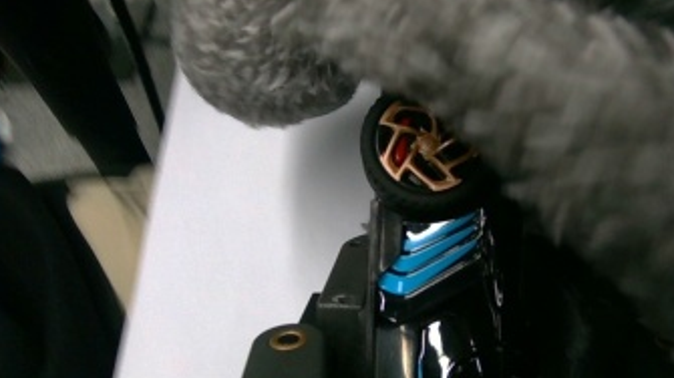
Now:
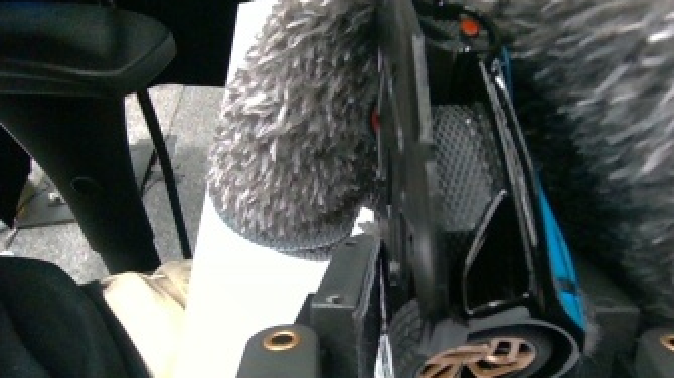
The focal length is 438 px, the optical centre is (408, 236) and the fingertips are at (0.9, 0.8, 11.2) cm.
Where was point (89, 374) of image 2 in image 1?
[48, 307]
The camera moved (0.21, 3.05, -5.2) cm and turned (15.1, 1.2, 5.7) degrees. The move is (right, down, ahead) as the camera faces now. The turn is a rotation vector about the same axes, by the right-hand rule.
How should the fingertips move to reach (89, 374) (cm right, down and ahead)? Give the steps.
Match in image 1: (48, 307)
Lens distortion: small
With the camera's turn undone = (48, 307) rotated by (-15.1, -1.2, -5.7) degrees = (12, 478)
Parallax in y = 478 - 374 = 104 px
Pixels from centre = 478 - 236 = 242 px
Depth = (focal length * move down - pixels from centre * move ahead) / parallax = (438 * 3.05 - 242 * (-5.2)) / 104 = (1335.9 - (-1258.4)) / 104 = 2594.3 / 104 = 24.9 cm
Right of the camera ≈ -18.3 cm
Down from the camera ≈ 8.0 cm
From the fingertips = (right, down, depth) - fingertips = (-18.3, 8.0, 24.9) - (0.9, 0.8, 11.2) = (-19.2, 7.2, 13.7) cm
If I closed now, would that point be between the fingertips? no
